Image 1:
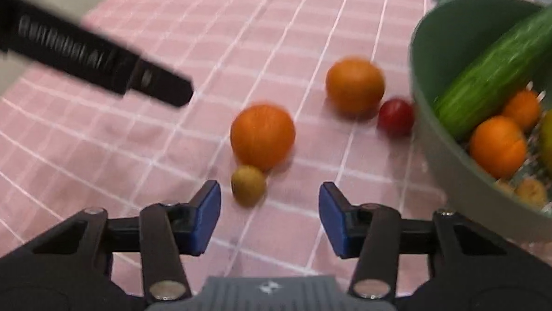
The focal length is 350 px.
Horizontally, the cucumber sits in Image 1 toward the right.
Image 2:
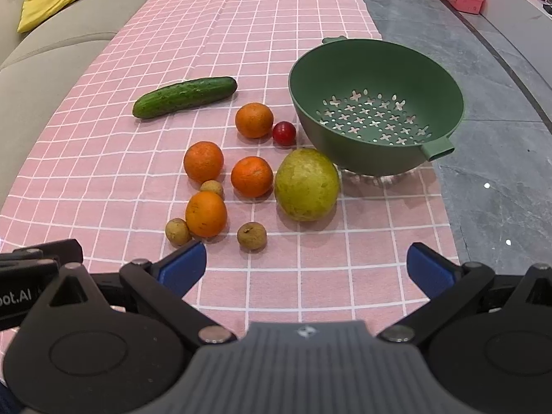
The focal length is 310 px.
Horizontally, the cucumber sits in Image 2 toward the left.
